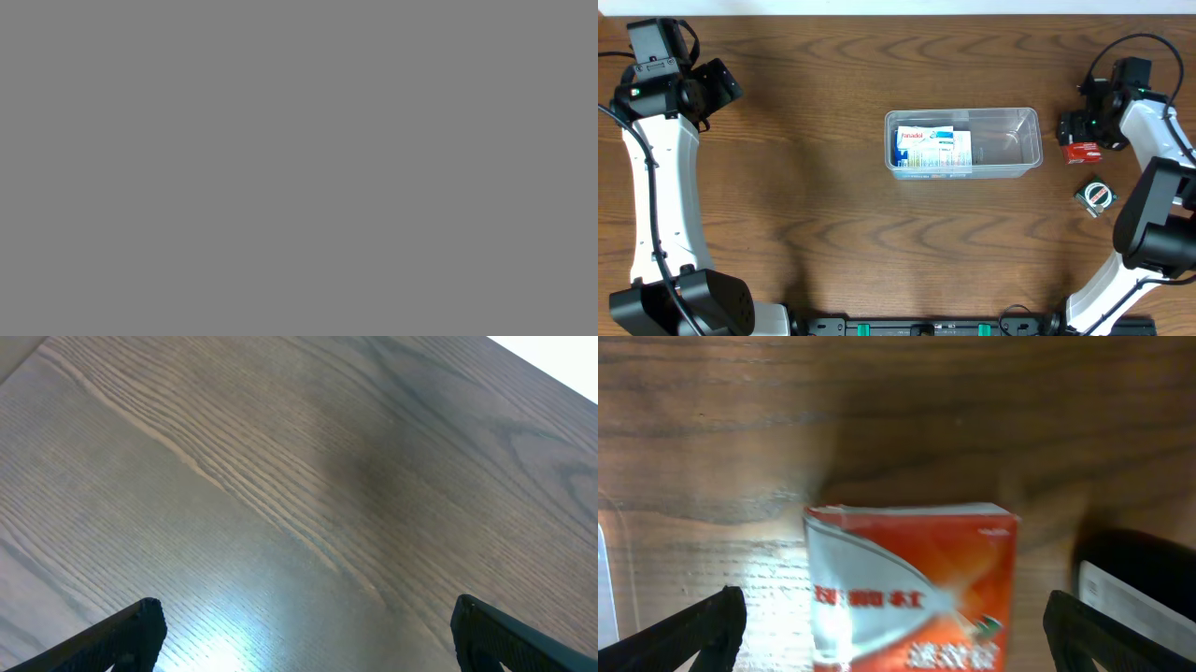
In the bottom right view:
Q: What's the left/right, up/down, in/out move that gets the jaws onto the carton seen at (911, 591) in centimetres?
A: Right by 0.6cm, then up by 0.3cm, then forward by 0.7cm.
